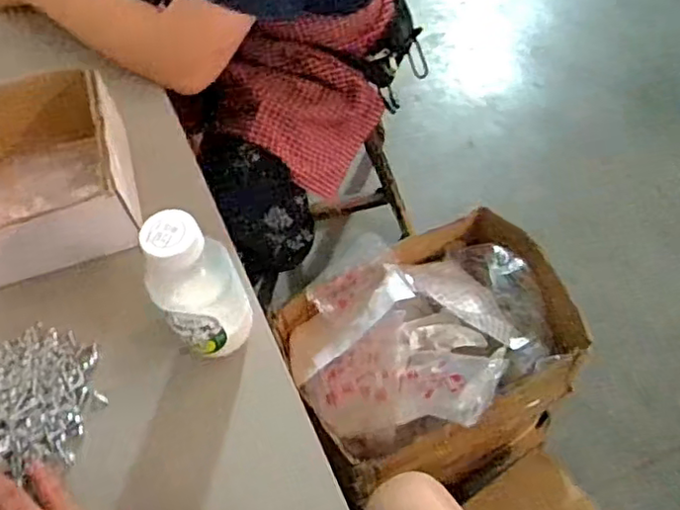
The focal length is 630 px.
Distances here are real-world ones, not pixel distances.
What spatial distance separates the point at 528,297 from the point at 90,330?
678 mm

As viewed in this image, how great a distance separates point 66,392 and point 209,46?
39.8cm

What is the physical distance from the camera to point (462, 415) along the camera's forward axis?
33.75 inches

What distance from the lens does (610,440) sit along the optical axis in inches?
43.80

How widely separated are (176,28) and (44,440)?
1.475 ft

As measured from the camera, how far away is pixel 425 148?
180.6cm

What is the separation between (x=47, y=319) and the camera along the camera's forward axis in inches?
22.66

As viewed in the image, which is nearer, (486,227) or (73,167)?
(73,167)

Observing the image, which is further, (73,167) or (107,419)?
(73,167)

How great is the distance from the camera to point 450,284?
1.022 meters

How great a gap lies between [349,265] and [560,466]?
0.540 m

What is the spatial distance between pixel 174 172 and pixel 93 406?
0.256 meters

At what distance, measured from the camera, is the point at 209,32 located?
2.294ft

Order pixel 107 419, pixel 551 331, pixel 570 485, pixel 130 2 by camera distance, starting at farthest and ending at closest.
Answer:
pixel 570 485 > pixel 551 331 > pixel 130 2 > pixel 107 419

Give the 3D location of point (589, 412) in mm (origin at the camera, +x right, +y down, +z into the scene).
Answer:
(460, 291, 1139)

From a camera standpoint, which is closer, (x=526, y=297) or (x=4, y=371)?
(x=4, y=371)

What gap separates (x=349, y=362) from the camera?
3.213 ft

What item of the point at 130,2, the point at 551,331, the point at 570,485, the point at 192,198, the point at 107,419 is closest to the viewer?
the point at 107,419

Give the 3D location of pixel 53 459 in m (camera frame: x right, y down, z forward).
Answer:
(-0.231, 0.165, 0.508)

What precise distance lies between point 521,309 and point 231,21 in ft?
2.026

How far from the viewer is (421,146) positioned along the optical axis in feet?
5.926

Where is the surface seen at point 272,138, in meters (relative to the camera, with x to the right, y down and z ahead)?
(-0.103, -0.177, 0.963)

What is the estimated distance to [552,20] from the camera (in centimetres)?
194.0
